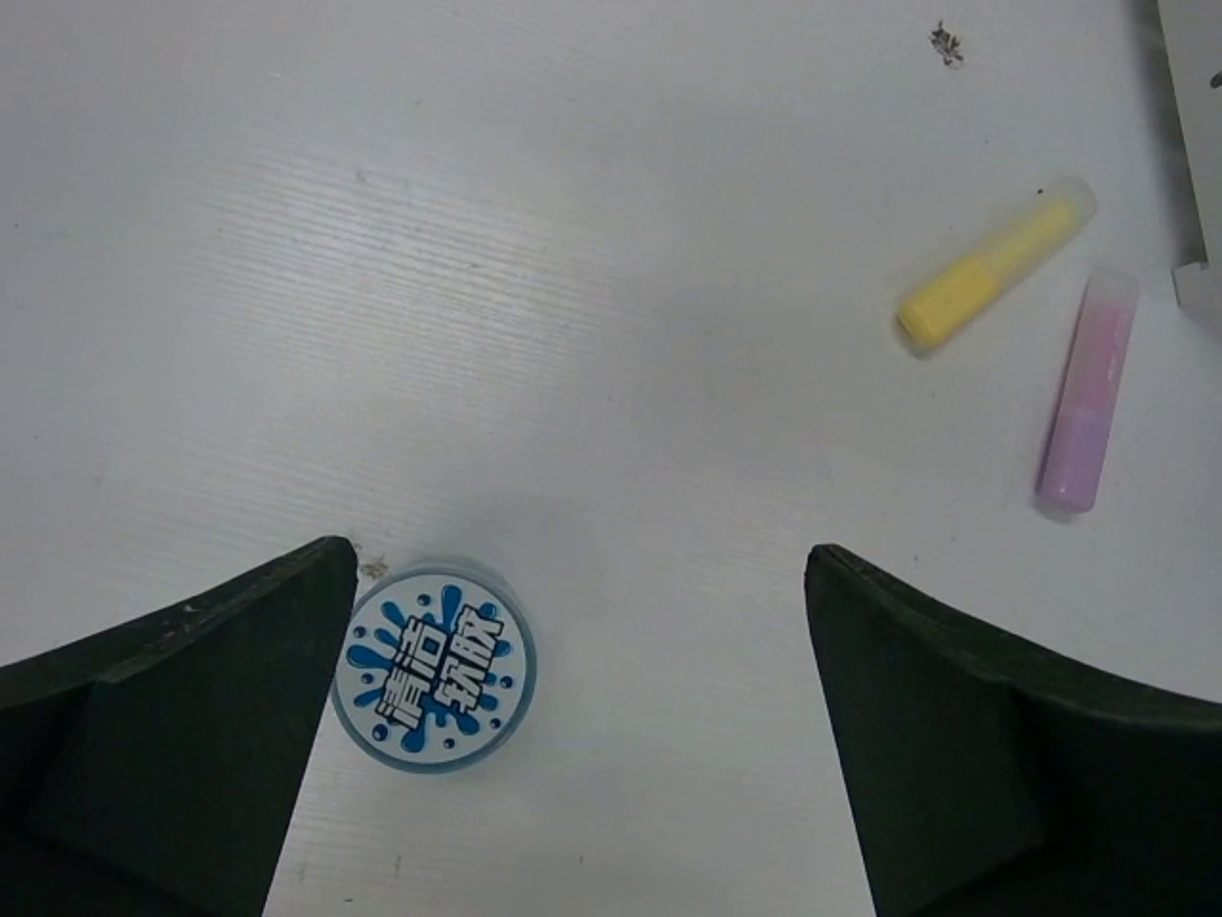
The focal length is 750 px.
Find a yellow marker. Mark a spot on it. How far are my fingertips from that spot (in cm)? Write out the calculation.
Where the fingertips would meet: pixel (575, 555), depth ≈ 14.9 cm
Yellow marker: pixel (993, 264), depth ≈ 33.0 cm
Ahead = object depth − fingertip depth = 33.0 − 14.9 = 18.1 cm
Right of the fingertips ≈ 18.0 cm
Down from the fingertips ≈ -10.9 cm
Total distance = √(ahead² + right² + down²) = √(18.1² + 18.0² + (-10.9)²) = 27.8 cm
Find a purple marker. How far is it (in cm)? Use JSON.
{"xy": [1087, 388], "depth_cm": 33.9}
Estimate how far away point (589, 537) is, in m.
0.308
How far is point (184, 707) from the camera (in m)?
0.091
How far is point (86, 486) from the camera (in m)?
0.279
